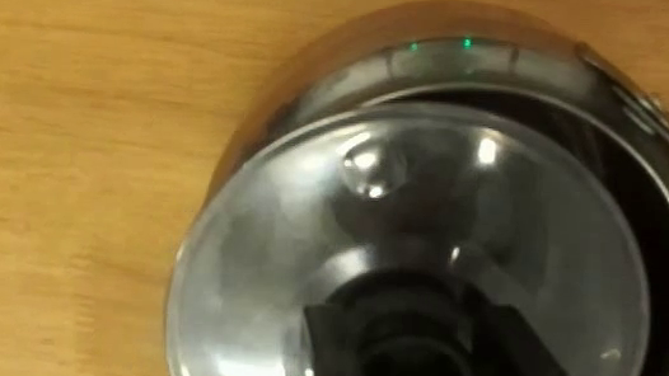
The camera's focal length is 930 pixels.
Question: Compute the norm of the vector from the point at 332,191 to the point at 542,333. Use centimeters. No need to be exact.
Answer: ~5 centimeters

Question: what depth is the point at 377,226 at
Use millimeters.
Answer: ~175 millimeters

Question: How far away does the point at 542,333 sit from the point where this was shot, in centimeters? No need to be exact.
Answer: ~18 centimeters

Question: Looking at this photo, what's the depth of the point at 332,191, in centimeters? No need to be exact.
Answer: ~17 centimeters

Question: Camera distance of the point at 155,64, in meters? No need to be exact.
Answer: ~0.25 meters

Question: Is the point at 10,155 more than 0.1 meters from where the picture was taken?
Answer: yep

